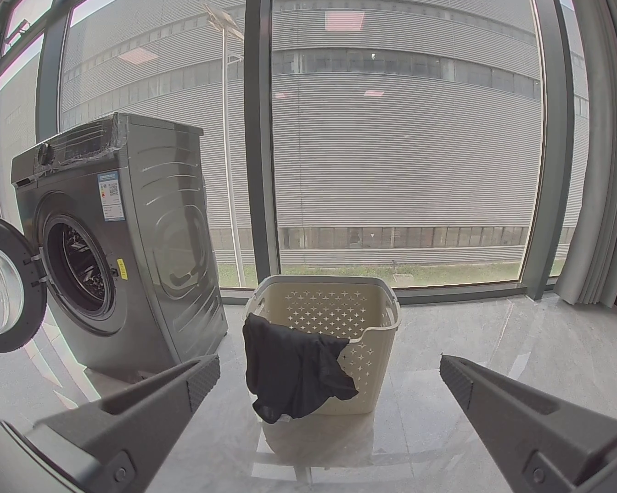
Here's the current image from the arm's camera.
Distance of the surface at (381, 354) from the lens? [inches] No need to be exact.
21 inches
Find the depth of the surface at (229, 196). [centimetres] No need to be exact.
108 centimetres
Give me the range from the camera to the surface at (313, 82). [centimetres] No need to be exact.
88 centimetres
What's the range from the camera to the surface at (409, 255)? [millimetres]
1135 millimetres
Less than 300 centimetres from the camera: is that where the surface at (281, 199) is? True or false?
true
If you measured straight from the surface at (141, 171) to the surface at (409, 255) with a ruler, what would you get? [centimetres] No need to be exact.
114 centimetres
